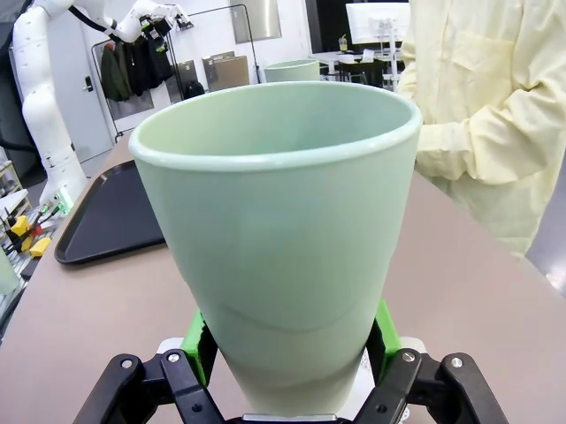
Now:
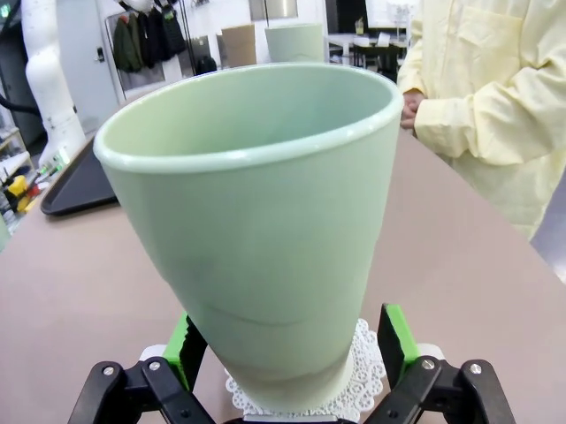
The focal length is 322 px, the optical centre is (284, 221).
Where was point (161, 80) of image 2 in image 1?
[150, 108]
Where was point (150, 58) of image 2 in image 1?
[138, 86]
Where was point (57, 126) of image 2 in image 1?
[57, 165]
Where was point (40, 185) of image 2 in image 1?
[42, 225]
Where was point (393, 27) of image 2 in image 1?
[377, 42]
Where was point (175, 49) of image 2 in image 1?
[162, 75]
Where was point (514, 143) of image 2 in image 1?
[510, 163]
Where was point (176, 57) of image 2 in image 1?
[164, 84]
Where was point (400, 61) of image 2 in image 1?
[385, 76]
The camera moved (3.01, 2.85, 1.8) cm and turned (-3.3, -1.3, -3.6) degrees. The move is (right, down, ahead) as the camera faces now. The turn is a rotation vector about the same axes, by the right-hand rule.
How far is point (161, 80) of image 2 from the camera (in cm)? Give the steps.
Match in image 1: (150, 108)
Lens distortion: too large to triangulate
Depth by eye ≈ 350.1 cm
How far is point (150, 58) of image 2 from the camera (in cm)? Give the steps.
Match in image 1: (138, 86)
Lens distortion: too large to triangulate
Depth by eye ≈ 307.8 cm
